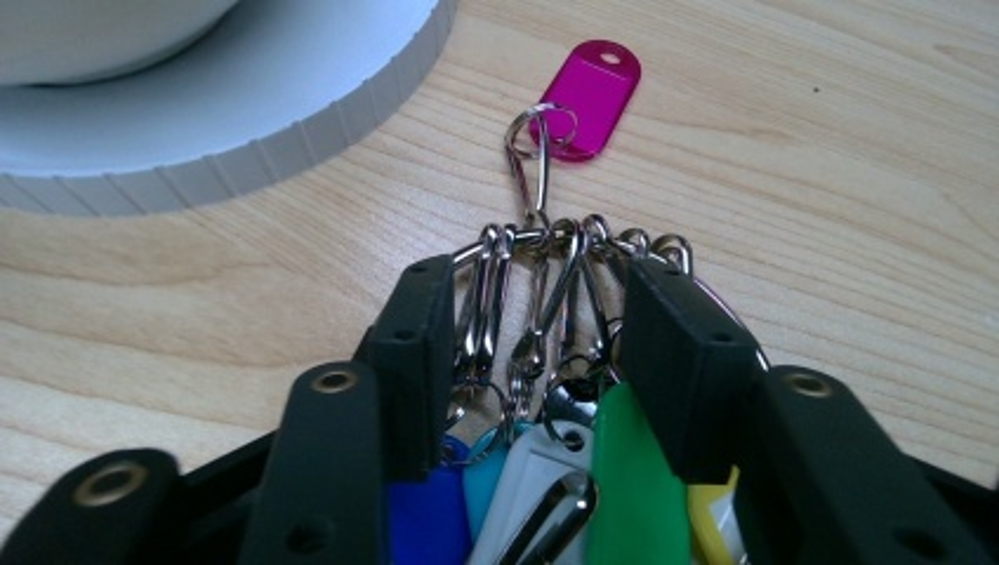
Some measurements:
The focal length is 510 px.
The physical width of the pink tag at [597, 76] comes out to 2.1 cm.
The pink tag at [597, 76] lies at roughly 14.7 cm from the camera.
